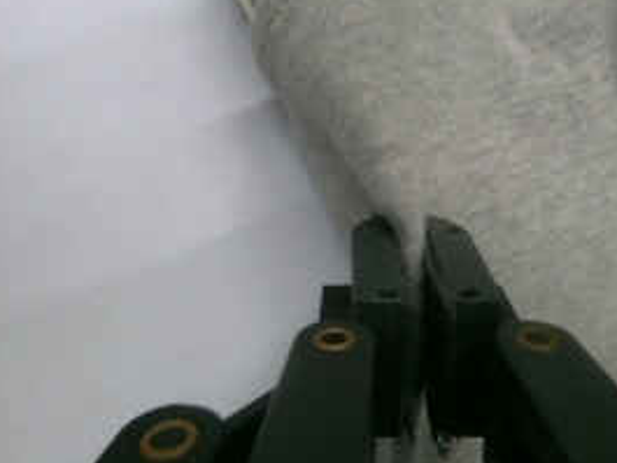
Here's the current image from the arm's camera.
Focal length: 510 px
How far back from the point at (594, 312) is the point at (220, 112) along the optical axis in centimetres?
about 2.9 centimeters

distance from camera to the point at (231, 61) in centimetres?
about 14.0 centimeters

Say the depth of the point at (168, 366). Use centimetres.
about 11.1 centimeters

Is the point at (84, 243) less than 5.2 centimeters from the camera? (yes/no)
no

the depth at the point at (601, 271) in centimetres?
about 11.0 centimeters

